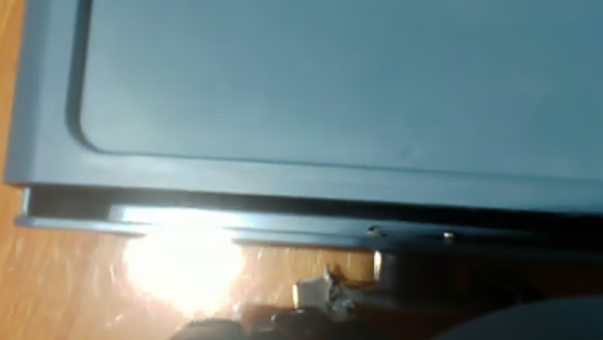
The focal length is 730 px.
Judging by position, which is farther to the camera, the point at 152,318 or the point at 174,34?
the point at 152,318

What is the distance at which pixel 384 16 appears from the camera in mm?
178

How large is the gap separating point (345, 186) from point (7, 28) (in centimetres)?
14.5

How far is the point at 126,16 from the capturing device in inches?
6.82

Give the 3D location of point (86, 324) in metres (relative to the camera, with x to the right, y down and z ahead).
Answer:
(-0.069, 0.049, 0.234)

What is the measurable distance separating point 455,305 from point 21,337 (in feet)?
0.450

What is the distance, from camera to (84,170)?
0.164 meters

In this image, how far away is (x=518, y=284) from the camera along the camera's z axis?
0.772ft

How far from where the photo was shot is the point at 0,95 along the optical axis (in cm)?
24.3

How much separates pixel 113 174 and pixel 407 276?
10.7 cm

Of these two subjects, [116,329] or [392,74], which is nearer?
[392,74]

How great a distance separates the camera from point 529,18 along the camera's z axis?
18.0cm

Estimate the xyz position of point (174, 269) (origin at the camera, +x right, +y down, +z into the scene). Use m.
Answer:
(-0.041, 0.032, 0.237)

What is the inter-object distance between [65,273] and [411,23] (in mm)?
137

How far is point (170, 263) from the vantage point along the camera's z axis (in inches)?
9.36

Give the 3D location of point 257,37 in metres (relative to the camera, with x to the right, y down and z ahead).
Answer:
(-0.011, -0.032, 0.175)

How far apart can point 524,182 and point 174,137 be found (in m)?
0.082

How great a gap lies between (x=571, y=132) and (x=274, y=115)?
0.071 metres

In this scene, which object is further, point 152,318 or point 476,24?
point 152,318

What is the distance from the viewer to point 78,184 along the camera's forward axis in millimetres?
163

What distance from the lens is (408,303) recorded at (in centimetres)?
22.9
